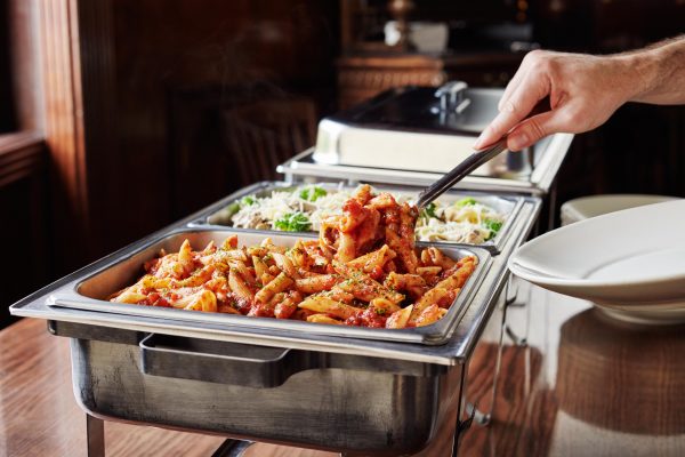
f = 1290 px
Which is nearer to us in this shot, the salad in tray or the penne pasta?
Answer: The penne pasta.
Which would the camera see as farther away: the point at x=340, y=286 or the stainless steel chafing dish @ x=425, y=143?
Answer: The stainless steel chafing dish @ x=425, y=143.
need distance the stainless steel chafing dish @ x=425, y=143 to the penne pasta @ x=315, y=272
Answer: ~1.4 ft.
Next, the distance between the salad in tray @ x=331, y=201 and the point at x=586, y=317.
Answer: ~0.9 ft.
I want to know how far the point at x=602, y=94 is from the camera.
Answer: ~4.0 ft.
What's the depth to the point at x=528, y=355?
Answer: ~4.2 ft.
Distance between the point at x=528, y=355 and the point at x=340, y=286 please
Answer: ~1.1 ft.
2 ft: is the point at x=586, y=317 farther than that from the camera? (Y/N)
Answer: Y.
